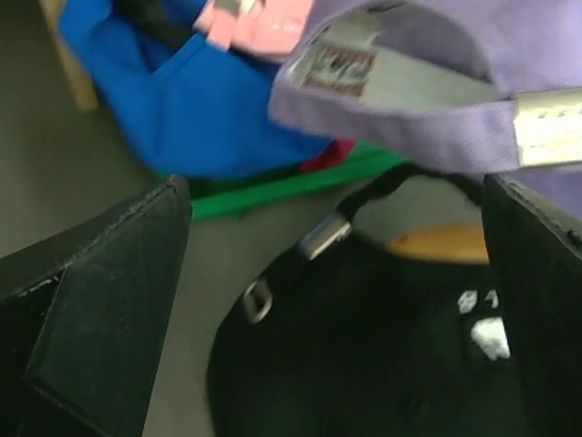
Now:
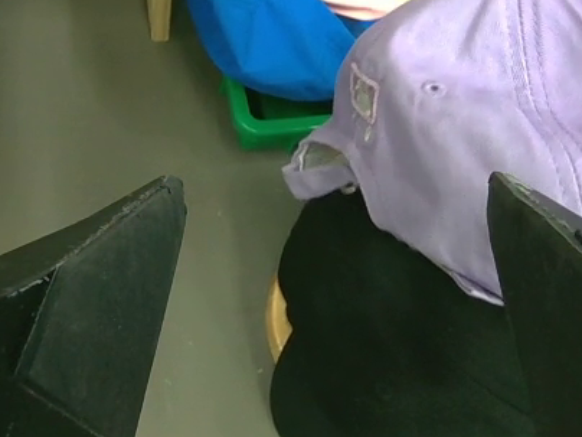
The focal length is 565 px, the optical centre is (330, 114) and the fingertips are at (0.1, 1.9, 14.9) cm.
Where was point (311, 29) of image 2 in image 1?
[235, 101]
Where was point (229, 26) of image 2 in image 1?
[133, 119]
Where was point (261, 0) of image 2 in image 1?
[172, 78]
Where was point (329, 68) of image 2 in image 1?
[257, 140]
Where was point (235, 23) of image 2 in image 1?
[139, 115]
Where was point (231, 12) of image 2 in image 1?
[133, 102]
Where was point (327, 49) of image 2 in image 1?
[256, 120]
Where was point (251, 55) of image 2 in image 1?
[164, 147]
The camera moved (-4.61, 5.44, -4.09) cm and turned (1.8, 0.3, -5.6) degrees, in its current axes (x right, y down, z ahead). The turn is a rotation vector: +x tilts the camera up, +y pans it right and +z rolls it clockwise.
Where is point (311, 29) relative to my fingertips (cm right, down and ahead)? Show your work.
Match in image 1: (235, 101)
Lens distortion: small
With the camera's turn undone = (235, 101) rotated by (-1.8, -0.3, 5.6) degrees = (233, 109)
Parallax in y = 109 - 29 = 80 px
Pixels from centre = 109 - 114 = -5 px
Depth = (focal length * move down - pixels from centre * move ahead) / parallax = (565 * 5.44 - (-5) * (-4.09)) / 80 = (3073.6 - 20.45) / 80 = 3053.15 / 80 = 38.2 cm
Right of the camera = (x - centre x) * depth / focal length = (311 - 330) * 38.2 / 565 = -1.3 cm
Down from the camera = (y - centre y) * depth / focal length = (29 - 114) * 38.2 / 565 = -5.7 cm
Offset = (right, down, depth) - fingertips = (-1.3, -5.7, 38.2) - (0.1, 1.9, 14.9) = (-1.4, -7.6, 23.3) cm
Between the fingers? no
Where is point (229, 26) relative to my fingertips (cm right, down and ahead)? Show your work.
Match in image 1: (133, 119)
Lens distortion: small
With the camera's turn undone = (133, 119) rotated by (-1.8, -0.3, 5.6) degrees = (129, 117)
Parallax in x = 129 - 229 = -100 px
Pixels from centre = 129 - 330 = -201 px
Depth = (focal length * move right - pixels from centre * move ahead) / parallax = (565 * (-4.61) - (-201) * (-4.09)) / (-100) = (-2604.65 - 822.09) / (-100) = -3426.74 / (-100) = 34.3 cm
Right of the camera = (x - centre x) * depth / focal length = (229 - 330) * 34.3 / 565 = -6.1 cm
Down from the camera = (y - centre y) * depth / focal length = (26 - 114) * 34.3 / 565 = -5.3 cm
Offset = (right, down, depth) - fingertips = (-6.1, -5.3, 34.3) - (0.1, 1.9, 14.9) = (-6.2, -7.2, 19.4) cm
Between the fingers? no
